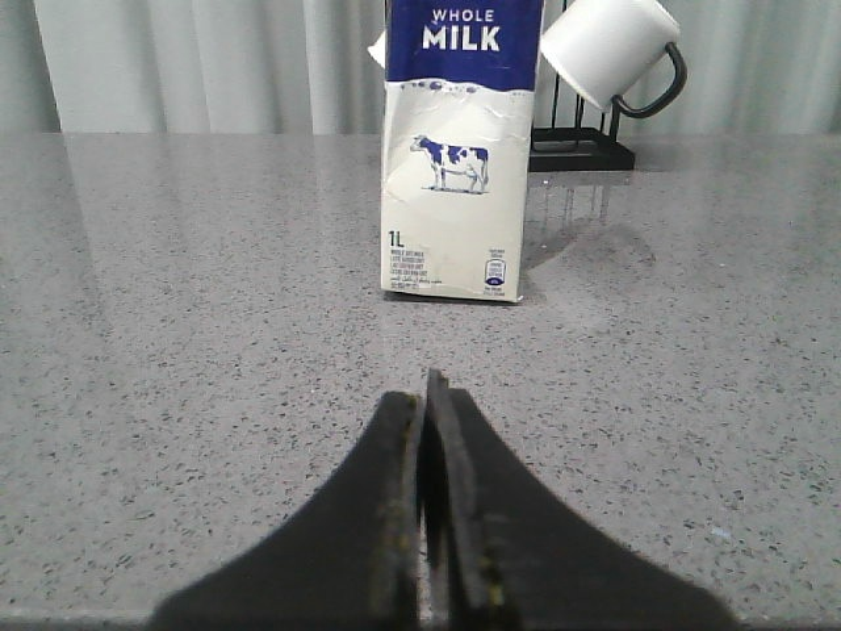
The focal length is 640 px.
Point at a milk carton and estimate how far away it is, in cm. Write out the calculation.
Location: (463, 55)
Endpoints: (383, 142), (528, 151)
Apparent span = sqrt((528 - 383)^2 + (151 - 142)^2) = 145 px
True span ≈ 7.1 cm
Distance = focal length * true span / apparent span = 640 * 7.1 / 145 = 31.3 cm
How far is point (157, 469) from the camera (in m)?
0.232
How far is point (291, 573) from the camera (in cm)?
6.2
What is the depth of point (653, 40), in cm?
52.8
